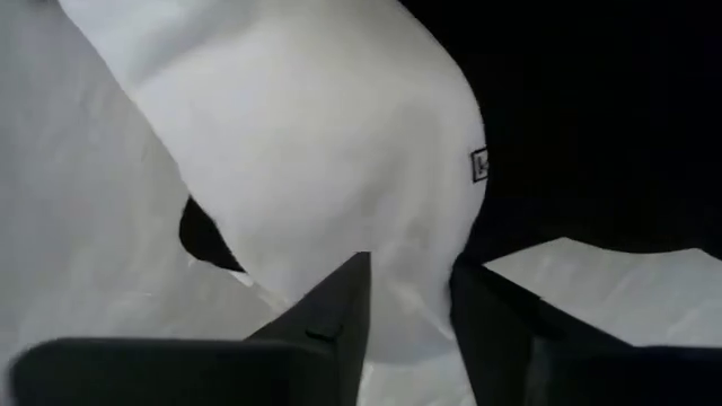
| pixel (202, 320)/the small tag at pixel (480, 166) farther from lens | pixel (202, 320) |
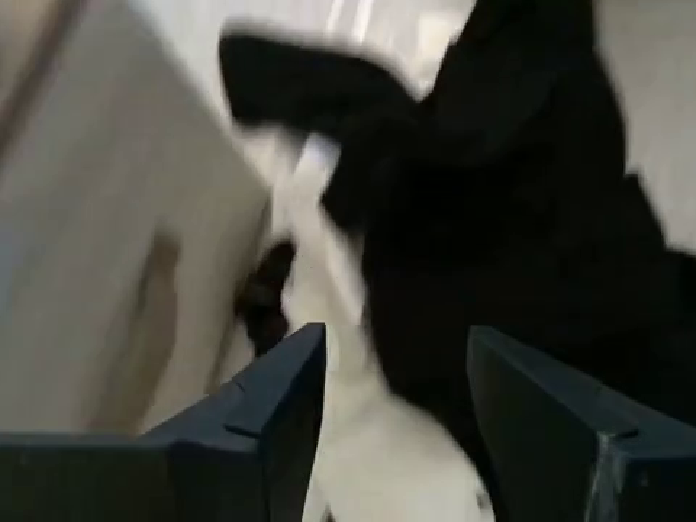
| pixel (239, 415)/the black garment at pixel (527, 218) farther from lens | black garment at pixel (527, 218) |
